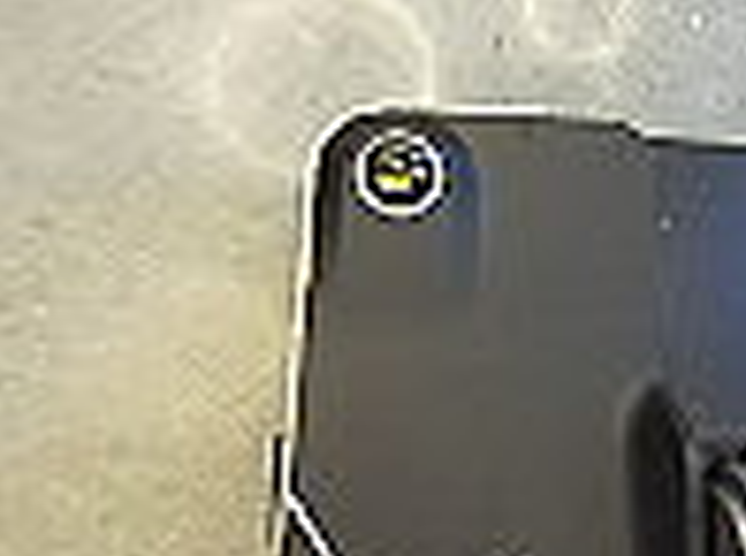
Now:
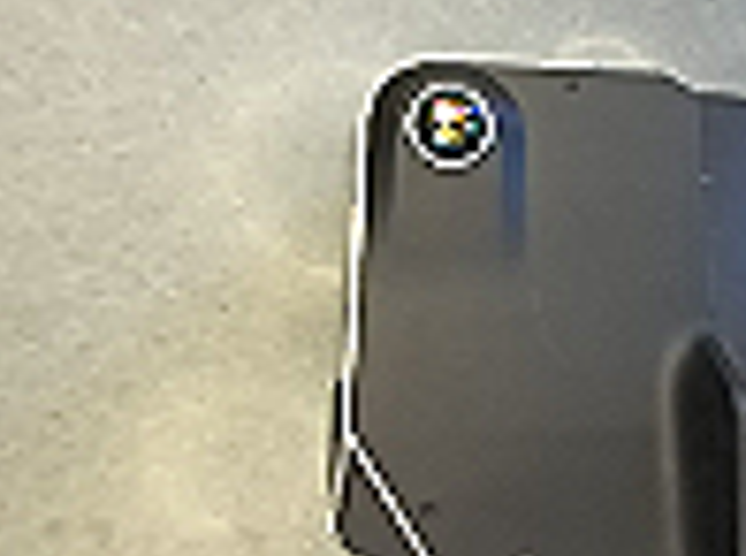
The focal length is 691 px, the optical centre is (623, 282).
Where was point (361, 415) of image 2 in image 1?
[301, 474]
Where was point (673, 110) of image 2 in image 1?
[627, 156]
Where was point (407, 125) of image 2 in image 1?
[353, 174]
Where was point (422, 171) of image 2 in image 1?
[370, 219]
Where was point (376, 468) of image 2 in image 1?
[318, 526]
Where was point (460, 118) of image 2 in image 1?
[407, 164]
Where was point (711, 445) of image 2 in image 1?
[663, 497]
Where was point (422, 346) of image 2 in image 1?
[368, 398]
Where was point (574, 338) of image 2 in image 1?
[525, 388]
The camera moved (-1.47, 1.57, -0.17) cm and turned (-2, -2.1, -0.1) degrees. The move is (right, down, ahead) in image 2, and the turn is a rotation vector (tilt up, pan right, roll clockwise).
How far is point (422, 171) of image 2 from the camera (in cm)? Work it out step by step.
Same point in image 1: (370, 219)
Lens distortion: small
With the camera's turn undone = (370, 219) rotated by (2, 2.1, 0.1) degrees = (398, 195)
Parallax in x = 398 - 422 = -24 px
Pixels from centre = 398 - 623 = -225 px
Depth = (focal length * move right - pixels from centre * move ahead) / parallax = (691 * (-1.47) - (-225) * (-0.17)) / (-24) = (-1015.77 - 38.25) / (-24) = -1054.02 / (-24) = 43.9 cm
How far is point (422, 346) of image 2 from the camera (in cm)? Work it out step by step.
Same point in image 1: (368, 398)
Lens distortion: small
With the camera's turn undone = (368, 398) rotated by (2, 2.1, 0.1) degrees = (397, 372)
Parallax in y = 372 - 346 = 26 px
Pixels from centre = 372 - 282 = 90 px
Depth = (focal length * move down - pixels from centre * move ahead) / parallax = (691 * 1.57 - 90 * (-0.17)) / 26 = (1084.87 - (-15.3)) / 26 = 1100.17 / 26 = 42.3 cm
